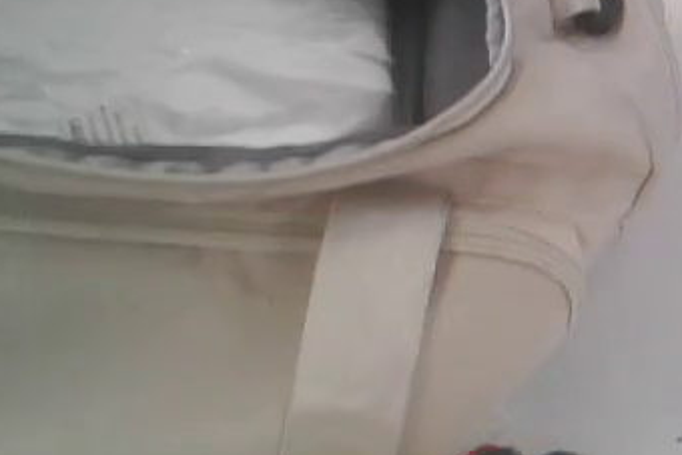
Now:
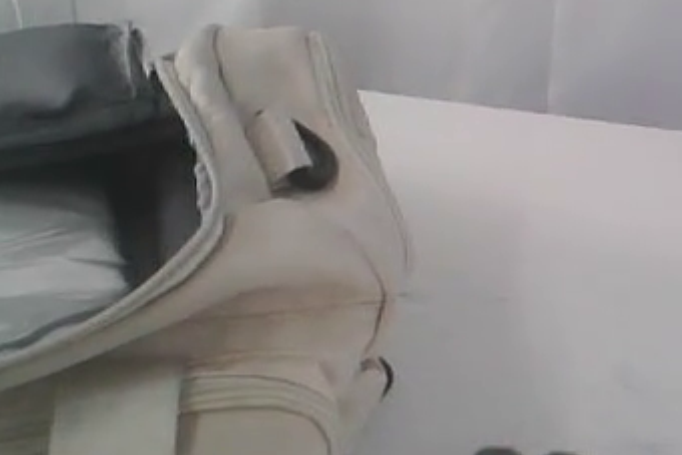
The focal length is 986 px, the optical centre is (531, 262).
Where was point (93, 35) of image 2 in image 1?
out of view
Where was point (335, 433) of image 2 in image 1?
[577, 300]
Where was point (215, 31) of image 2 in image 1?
out of view
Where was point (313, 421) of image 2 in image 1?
[560, 285]
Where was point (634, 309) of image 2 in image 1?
out of view
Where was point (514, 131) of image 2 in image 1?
out of view
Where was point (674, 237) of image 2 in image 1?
out of view
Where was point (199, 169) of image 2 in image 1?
out of view
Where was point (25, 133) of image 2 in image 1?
out of view
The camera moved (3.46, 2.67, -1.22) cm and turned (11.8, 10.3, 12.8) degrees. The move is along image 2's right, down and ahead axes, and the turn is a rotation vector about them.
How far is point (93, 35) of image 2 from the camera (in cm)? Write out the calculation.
Match in image 1: out of view, so can't triangulate
Estimated depth ~ 54.2 cm
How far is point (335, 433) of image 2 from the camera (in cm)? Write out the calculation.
Match in image 1: (577, 300)
Lens distortion: small
With the camera's turn undone = (577, 300) rotated by (-11.8, -10.3, -12.8) degrees = (429, 516)
Parallax in x = 429 - 335 = 94 px
Pixels from centre = 429 - 531 = -102 px
Depth = (focal length * move right - pixels from centre * move ahead) / parallax = (986 * 3.46 - (-102) * (-1.22)) / 94 = (3411.56 - 124.44) / 94 = 3287.12 / 94 = 35.0 cm
